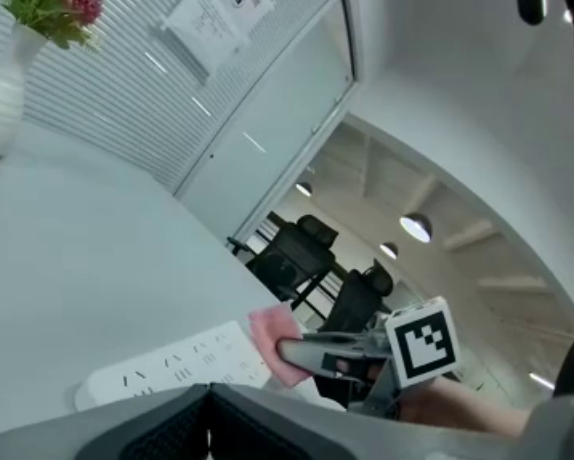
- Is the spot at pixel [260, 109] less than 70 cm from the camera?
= nope
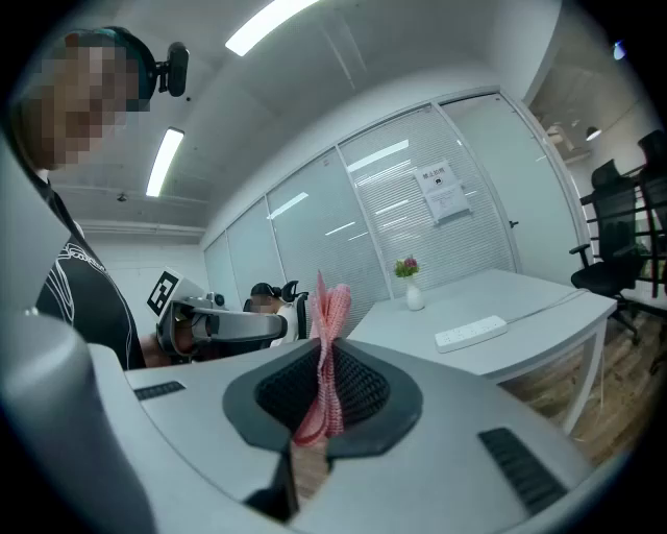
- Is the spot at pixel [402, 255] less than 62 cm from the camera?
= nope
